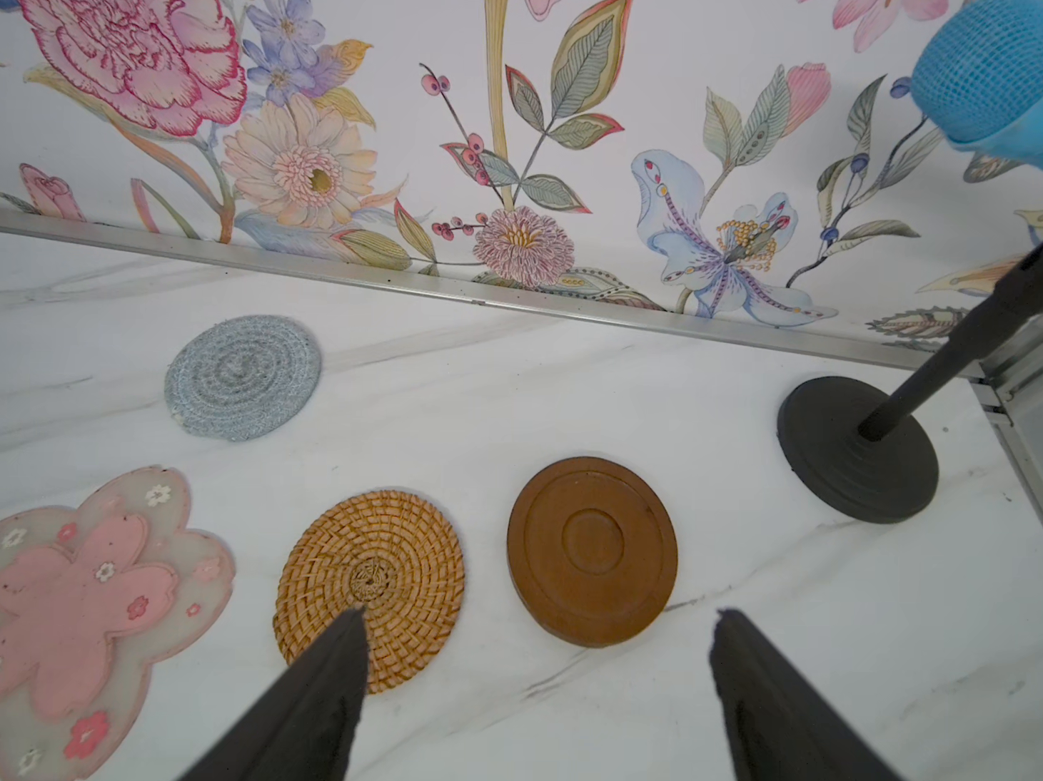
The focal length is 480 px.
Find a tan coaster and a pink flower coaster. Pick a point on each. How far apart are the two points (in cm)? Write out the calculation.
Tan coaster: at (377, 555), depth ≈ 29.3 cm
Pink flower coaster: at (77, 594), depth ≈ 26.9 cm
Difference across the image ≈ 16.0 cm
Depth difference = 29.3 − 26.9 = 2.4 cm
Total distance = √(difference across the image² + depth difference²) = √(16.0² + 2.4²) = 16.2 cm
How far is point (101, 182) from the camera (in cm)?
43.6
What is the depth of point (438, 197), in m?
0.40
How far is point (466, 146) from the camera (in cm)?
36.8
